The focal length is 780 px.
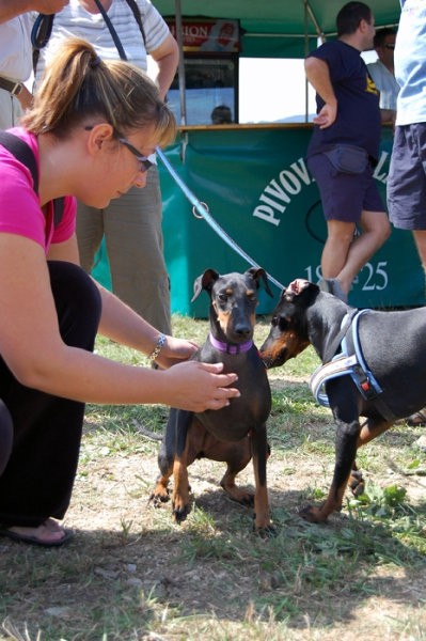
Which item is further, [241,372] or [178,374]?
[241,372]

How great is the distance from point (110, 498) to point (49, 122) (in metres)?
1.56

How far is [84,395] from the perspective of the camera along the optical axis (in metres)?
2.02

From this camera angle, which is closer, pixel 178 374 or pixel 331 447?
pixel 178 374

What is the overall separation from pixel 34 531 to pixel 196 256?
14.3 ft

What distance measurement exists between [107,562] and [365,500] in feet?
3.51

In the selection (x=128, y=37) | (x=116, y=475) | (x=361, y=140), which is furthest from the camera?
(x=361, y=140)

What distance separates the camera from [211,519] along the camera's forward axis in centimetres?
284

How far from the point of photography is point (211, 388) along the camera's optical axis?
212 cm

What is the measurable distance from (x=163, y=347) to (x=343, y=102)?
362 cm

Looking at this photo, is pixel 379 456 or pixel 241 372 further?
pixel 379 456

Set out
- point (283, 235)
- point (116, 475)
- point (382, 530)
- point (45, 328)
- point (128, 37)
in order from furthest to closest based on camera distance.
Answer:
point (283, 235), point (128, 37), point (116, 475), point (382, 530), point (45, 328)

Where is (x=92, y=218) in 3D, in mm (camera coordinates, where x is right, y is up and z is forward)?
(-642, 543, 4148)

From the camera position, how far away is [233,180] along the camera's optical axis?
22.1 feet

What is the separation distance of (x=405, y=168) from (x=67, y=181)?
7.65ft

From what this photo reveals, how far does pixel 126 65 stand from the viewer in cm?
217

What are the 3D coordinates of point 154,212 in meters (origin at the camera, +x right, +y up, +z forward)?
(-0.31, 0.57, 4.11)

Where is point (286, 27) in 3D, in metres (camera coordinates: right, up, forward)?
(0.96, 3.83, 10.18)

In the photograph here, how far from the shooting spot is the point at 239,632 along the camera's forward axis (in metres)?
2.03

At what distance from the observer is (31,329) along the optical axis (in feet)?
6.40

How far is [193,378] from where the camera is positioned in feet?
6.86

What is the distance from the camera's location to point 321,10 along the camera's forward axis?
9.02 m

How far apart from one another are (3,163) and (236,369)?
4.05ft
